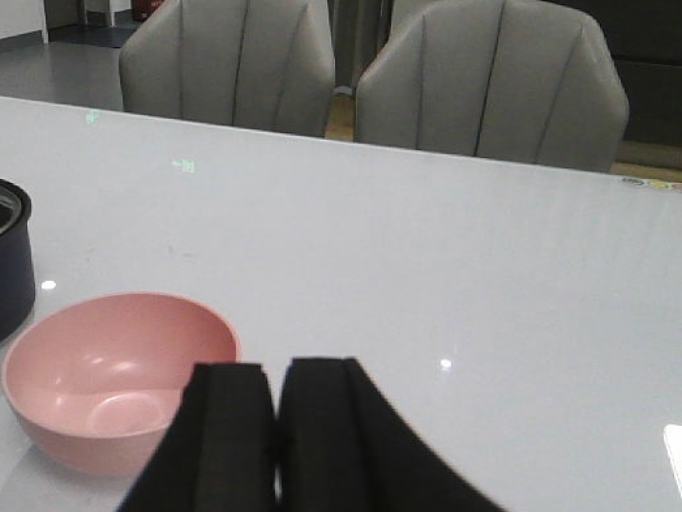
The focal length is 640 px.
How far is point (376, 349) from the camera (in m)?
0.48
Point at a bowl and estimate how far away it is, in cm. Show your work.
Position in the image: (95, 378)
Opposite edges: (39, 448), (172, 295)
Apparent size = sqrt((172 - 39)**2 + (448 - 295)**2) = 203 px
Physical size ~ 12.9 cm
Distance from the camera = focal length * physical size / apparent size = 640 * 12.9 / 203 = 40.7 cm
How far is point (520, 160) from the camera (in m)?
1.22
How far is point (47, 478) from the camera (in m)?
0.36
